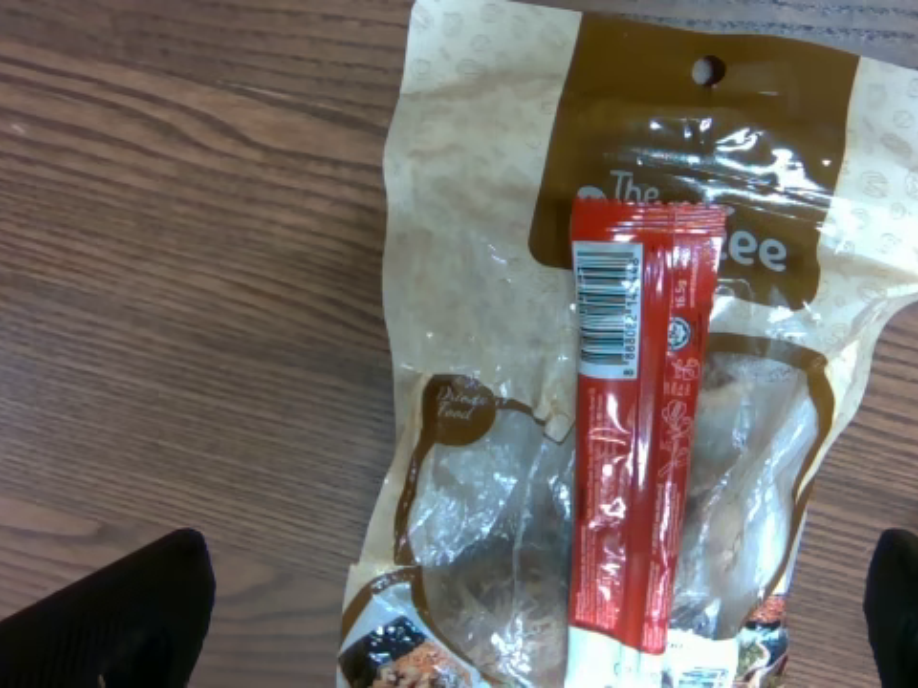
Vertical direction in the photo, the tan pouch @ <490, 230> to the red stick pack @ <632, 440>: down.
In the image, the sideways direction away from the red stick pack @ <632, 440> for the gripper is left.
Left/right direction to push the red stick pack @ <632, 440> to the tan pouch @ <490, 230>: left.
